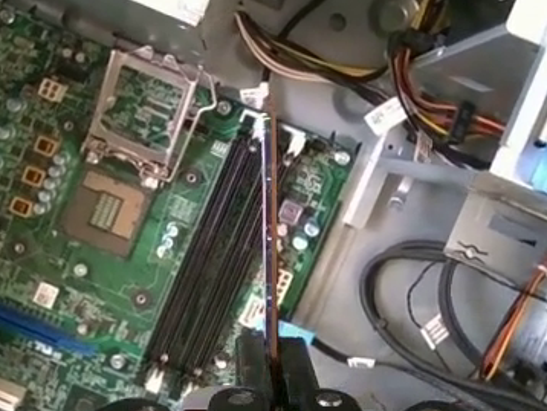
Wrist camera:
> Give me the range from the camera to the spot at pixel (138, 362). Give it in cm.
34.7 centimetres
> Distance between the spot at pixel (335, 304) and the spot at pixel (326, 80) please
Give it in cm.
13.2 centimetres
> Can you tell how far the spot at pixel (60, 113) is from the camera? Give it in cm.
32.8 centimetres
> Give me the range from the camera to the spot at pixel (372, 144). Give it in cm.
35.1 centimetres
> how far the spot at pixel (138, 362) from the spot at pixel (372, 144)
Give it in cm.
18.4 centimetres
